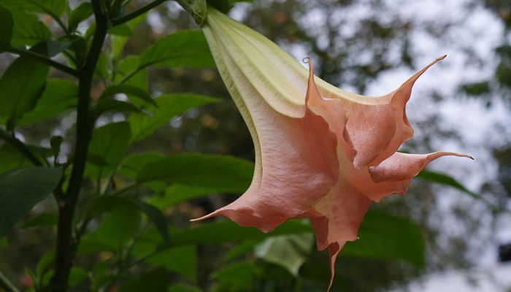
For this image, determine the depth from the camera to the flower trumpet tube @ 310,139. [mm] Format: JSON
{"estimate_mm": 700}
